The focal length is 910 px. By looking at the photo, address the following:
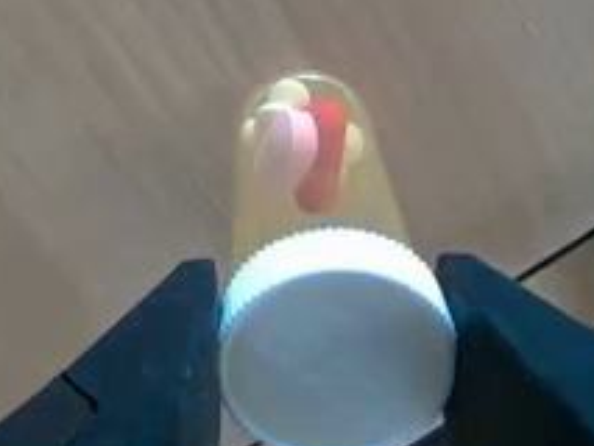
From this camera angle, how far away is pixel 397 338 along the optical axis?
0.090 m

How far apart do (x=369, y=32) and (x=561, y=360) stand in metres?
0.084

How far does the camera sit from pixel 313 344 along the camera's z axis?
8.9cm

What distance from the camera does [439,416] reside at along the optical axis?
0.310 ft

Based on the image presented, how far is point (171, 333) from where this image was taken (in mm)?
83

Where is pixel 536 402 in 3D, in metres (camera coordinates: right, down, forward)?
(0.019, 0.014, 0.076)

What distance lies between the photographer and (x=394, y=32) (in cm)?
15.1

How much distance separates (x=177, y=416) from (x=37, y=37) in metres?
0.086

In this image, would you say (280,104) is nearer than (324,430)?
No

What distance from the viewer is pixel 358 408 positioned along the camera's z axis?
3.64 inches

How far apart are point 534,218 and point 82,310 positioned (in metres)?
0.084

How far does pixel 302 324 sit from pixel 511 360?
0.020 m

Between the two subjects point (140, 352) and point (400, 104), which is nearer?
point (140, 352)

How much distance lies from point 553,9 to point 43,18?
0.283 feet

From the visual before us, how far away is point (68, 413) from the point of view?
68 mm

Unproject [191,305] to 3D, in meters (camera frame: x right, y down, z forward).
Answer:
(-0.011, 0.008, 0.091)

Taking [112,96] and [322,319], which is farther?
[112,96]

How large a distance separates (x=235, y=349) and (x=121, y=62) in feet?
0.229

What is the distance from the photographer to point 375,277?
8.7 cm

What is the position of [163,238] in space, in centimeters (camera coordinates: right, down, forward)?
(-2.3, 0.2, 15.5)

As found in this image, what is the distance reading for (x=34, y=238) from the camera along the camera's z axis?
15.0 centimetres
